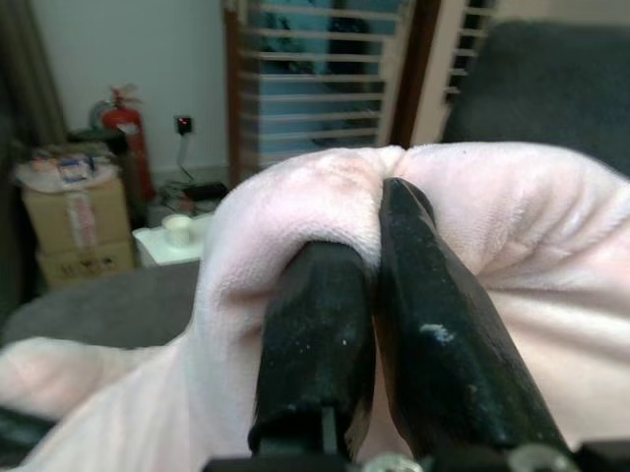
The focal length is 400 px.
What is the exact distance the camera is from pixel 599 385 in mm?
92

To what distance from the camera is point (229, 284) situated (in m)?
0.072

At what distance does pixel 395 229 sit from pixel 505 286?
5.0 cm

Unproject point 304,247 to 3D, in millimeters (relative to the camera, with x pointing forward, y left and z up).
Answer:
(66, 2, -3)

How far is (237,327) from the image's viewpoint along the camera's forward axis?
0.243 feet

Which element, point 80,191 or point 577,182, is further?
point 80,191

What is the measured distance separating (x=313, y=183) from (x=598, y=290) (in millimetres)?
69

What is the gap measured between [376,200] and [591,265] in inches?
2.09

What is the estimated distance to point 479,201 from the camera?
0.278 ft

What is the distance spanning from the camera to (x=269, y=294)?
72mm

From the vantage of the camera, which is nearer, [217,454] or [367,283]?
[367,283]

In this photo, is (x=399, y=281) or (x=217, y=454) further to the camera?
(x=217, y=454)

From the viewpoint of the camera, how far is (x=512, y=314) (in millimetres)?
100

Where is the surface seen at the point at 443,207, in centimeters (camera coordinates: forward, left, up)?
(8.8, -2.8, 0.5)

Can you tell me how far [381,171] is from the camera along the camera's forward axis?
0.288ft

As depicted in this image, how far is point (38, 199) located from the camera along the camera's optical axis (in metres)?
0.970
